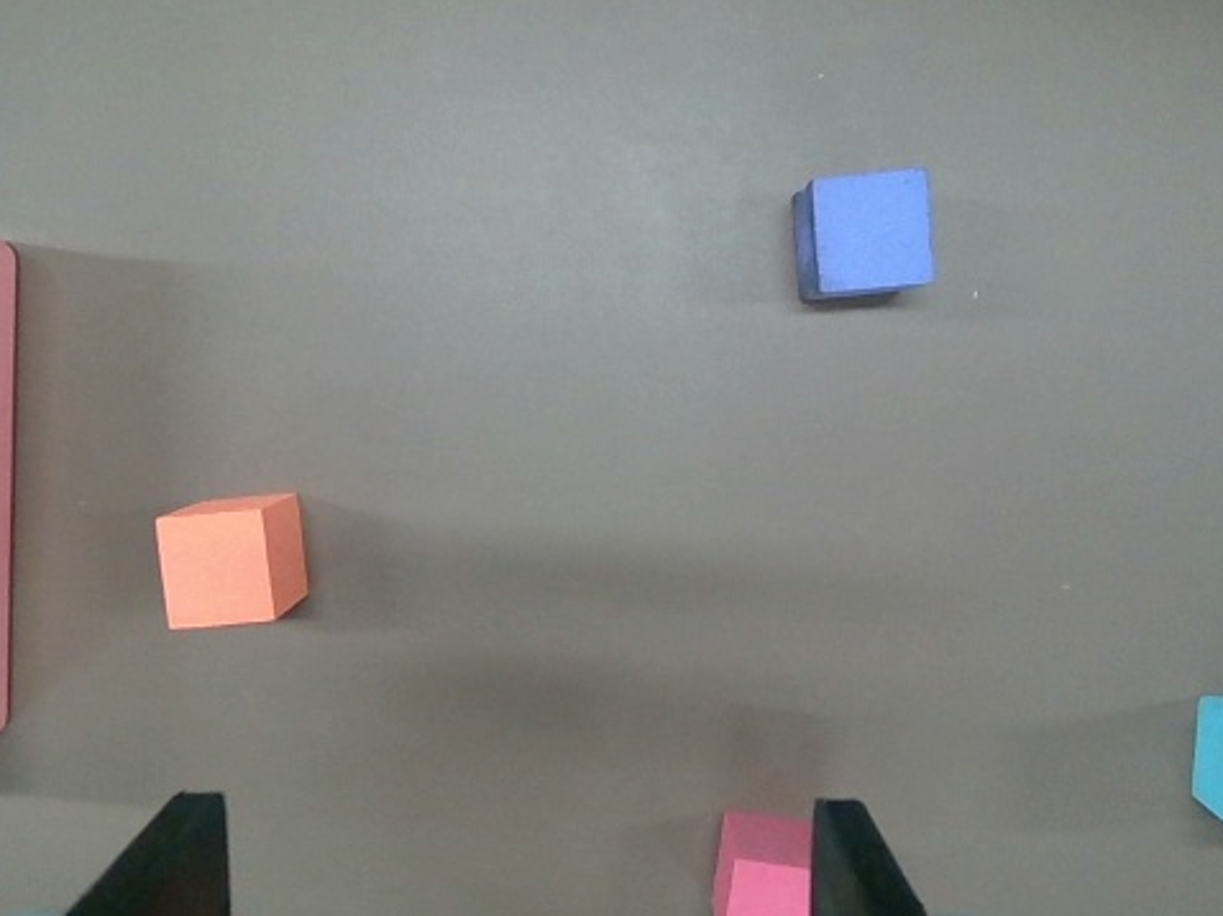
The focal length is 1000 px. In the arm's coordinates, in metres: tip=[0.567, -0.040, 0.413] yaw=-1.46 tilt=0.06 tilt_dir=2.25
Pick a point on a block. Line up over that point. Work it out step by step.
Block: at (228, 551)
Where the gripper would land: (604, 466)
Gap right in the picture ≈ -0.203 m
Gap up in the picture ≈ -0.035 m
Picture right, in the arm's axes = (cos(yaw), sin(yaw)) = (cos(-1.46), sin(-1.46)) = (0.111, -0.994)
Picture up, in the arm's axes = (-sin(yaw), cos(yaw)) = (0.994, 0.111)
Move = gap right × picture right + gap up × picture up = -0.203 × (0.111, -0.994) + (-0.035) × (0.994, 0.111) = (-0.057, 0.198) m
New position = tip + move = (0.567, -0.040) + (-0.057, 0.198) = (0.510, 0.158) m
Distance to move = √((-0.057)² + 0.198²) = 0.206 m
Already lined up (within 0.02 m)? 0.206 ≥ 0.02, so no
